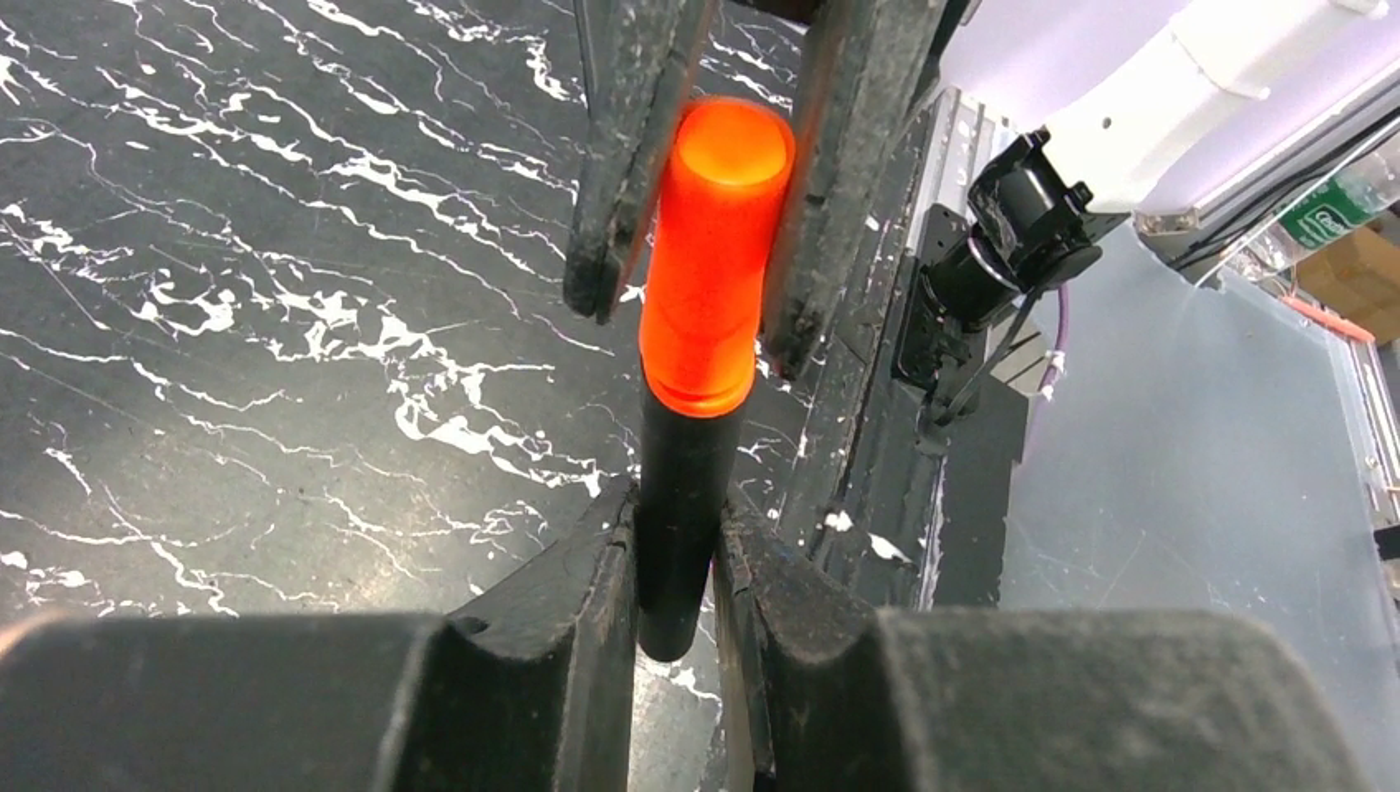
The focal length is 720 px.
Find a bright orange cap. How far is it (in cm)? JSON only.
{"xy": [727, 174], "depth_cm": 7.3}
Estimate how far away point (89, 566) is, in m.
0.290
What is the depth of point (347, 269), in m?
0.394
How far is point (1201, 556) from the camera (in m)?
0.540
